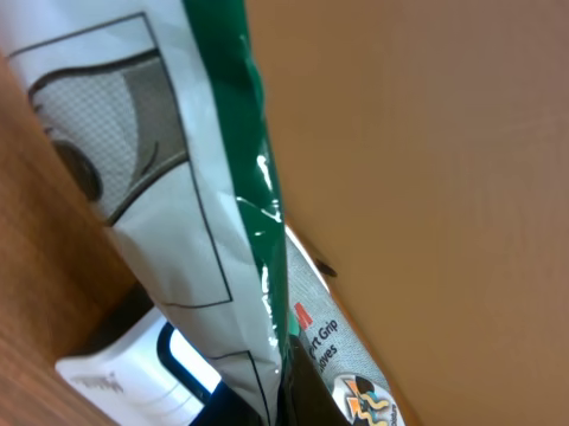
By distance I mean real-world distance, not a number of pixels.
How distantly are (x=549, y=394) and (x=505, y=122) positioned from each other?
272mm

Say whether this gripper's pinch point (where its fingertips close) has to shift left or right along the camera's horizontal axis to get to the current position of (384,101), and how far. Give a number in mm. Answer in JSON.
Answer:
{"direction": "right", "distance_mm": 66}

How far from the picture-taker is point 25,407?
0.182 meters

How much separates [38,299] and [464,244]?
27.7 cm

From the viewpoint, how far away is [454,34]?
0.202 m

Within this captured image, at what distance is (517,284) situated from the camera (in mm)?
287

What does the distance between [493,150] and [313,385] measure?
21.5cm

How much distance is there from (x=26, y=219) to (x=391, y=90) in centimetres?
21.8

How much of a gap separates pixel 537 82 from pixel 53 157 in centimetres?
26.0

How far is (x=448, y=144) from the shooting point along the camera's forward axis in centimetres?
24.2

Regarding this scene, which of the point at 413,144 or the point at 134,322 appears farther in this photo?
the point at 413,144

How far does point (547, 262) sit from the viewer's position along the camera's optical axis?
10.39 inches

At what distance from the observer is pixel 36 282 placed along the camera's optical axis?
0.193 meters

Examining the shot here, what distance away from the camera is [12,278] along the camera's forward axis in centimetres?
18.6

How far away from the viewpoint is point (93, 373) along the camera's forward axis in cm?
16.6

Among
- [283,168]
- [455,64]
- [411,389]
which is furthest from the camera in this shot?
[411,389]

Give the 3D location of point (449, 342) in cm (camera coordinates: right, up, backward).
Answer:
(15.5, -12.2, -36.6)

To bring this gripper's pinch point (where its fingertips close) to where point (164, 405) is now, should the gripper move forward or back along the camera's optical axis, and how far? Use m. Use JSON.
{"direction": "forward", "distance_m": 0.081}

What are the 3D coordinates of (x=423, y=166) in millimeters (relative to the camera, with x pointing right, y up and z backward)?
(93, 31, -260)

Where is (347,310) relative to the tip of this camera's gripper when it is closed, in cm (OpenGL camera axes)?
(7.0, -6.9, -31.5)

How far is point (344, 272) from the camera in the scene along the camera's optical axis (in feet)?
1.221

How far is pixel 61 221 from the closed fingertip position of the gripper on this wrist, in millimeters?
166

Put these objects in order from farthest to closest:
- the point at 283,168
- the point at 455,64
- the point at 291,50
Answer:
the point at 283,168
the point at 291,50
the point at 455,64

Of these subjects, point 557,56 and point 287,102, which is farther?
point 287,102

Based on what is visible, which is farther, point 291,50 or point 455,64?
point 291,50

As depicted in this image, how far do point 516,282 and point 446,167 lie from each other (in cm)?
10.9

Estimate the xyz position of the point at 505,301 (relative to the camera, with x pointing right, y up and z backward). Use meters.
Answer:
(0.172, -0.069, -0.303)
